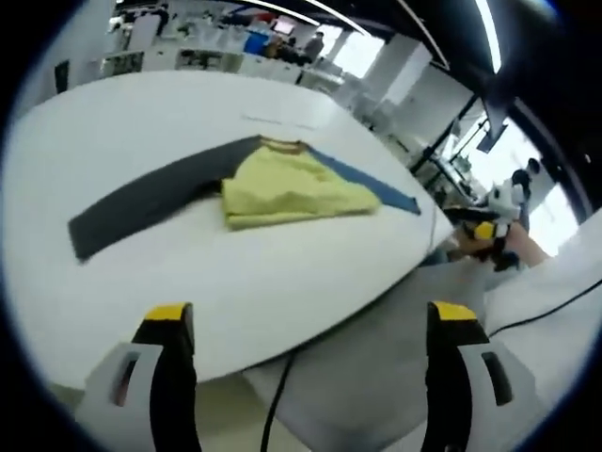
The z-distance from the camera to the spot at pixel column 277, row 138 is 50.9 cm.
The vector from the spot at pixel column 183, row 110 to the spot at pixel column 245, row 148 has a length of 26.5 cm.
Of the two, the spot at pixel column 395, row 308 and the spot at pixel column 347, row 96, the farther is the spot at pixel column 347, row 96.
The real-world distance between the spot at pixel column 277, row 138 and the spot at pixel column 347, row 96 is approximately 228.0 cm.
Measured from the camera, the spot at pixel column 183, row 110 is 42.3 cm away.
